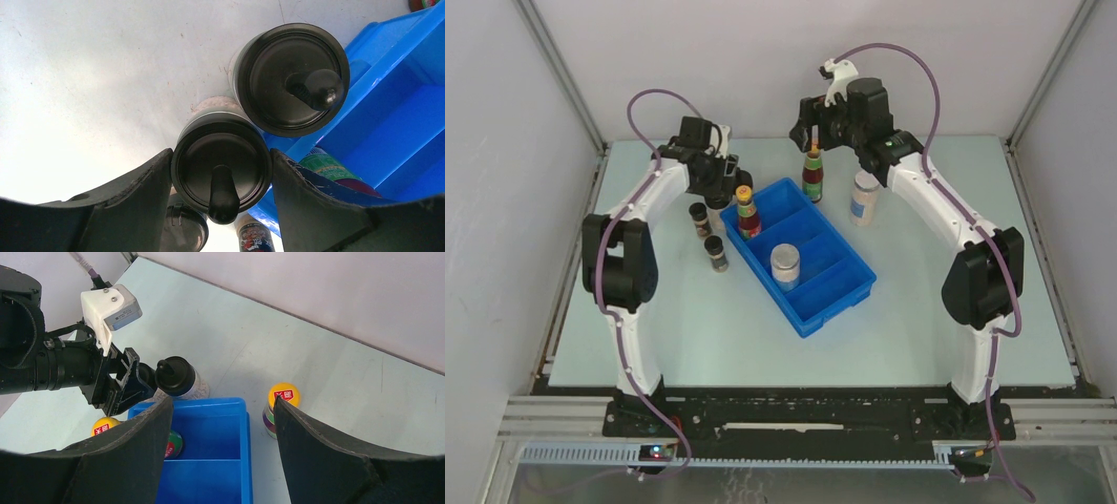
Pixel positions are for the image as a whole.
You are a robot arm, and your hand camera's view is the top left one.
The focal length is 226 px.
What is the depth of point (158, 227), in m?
0.112
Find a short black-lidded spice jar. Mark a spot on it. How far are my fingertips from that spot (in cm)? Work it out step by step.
Where the fingertips would meet: at (221, 153), depth ~ 14.9 cm
Short black-lidded spice jar: at (220, 178), depth ~ 11.7 cm
Forward = object depth - fingertip depth = 11.7 - 14.9 = -3.2 cm
Right of the fingertips ~ 0.0 cm
Down from the fingertips ~ 0.9 cm
Straight-line distance = sqrt(forward**2 + right**2 + down**2) = sqrt((-3.2)**2 + 0.0**2 + 0.9**2) = 3.3 cm
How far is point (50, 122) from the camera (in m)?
0.235
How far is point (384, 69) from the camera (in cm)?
14.5
